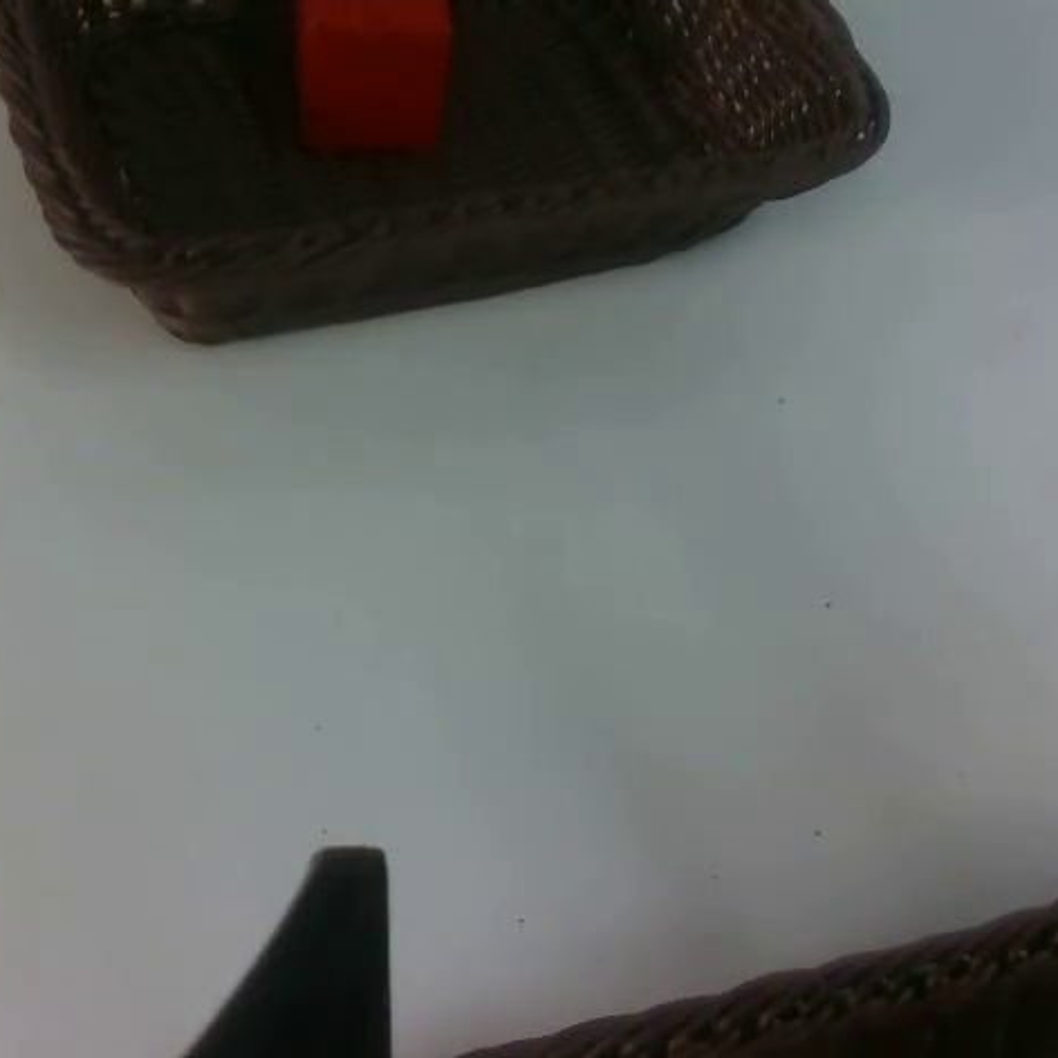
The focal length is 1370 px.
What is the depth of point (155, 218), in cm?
48.6
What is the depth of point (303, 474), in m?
0.461
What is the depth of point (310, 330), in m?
0.490
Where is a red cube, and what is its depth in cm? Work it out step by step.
Pixel: (373, 75)
Edge pixels: (299, 76), (447, 76)
Apparent size = 447 - 299 = 148 px
Real size ≈ 5.1 cm
Depth = focal length * real size / apparent size = 1370 * 5.1 / 148 = 47.2 cm
